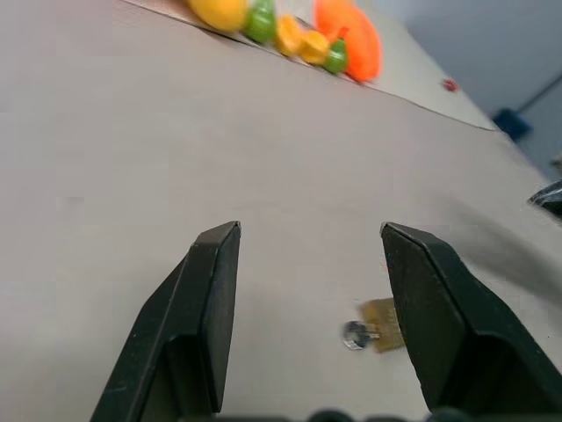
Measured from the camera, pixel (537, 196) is 21.4 cm away.
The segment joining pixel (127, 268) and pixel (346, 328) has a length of 10.3 cm.
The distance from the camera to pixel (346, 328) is 16.8 cm.
